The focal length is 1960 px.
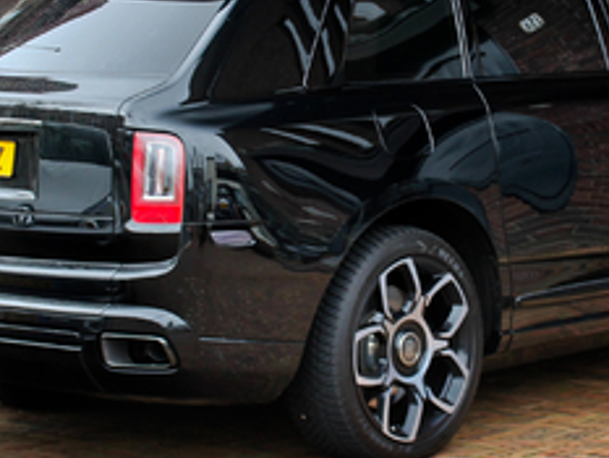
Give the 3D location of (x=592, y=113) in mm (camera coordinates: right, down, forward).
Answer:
(1042, -416, 7065)

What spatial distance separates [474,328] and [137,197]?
4.59 ft

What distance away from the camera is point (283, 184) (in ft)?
19.9

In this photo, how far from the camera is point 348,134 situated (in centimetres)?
627

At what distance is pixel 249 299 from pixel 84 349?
521 millimetres

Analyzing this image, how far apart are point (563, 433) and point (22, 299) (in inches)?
82.5

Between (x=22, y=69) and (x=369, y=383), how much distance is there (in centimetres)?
151

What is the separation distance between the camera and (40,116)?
6.08 metres

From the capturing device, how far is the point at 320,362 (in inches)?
246

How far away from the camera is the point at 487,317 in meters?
6.85

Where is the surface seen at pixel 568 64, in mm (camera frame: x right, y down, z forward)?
(968, -603, 7142)

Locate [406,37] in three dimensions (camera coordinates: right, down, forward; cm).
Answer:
(35, -65, 664)

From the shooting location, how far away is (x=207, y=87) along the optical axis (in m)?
6.04

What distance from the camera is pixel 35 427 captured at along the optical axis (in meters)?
7.27

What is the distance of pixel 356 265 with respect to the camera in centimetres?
628

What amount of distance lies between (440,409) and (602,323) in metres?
0.91

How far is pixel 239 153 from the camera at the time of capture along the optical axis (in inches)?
235

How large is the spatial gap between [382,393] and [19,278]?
1244 millimetres
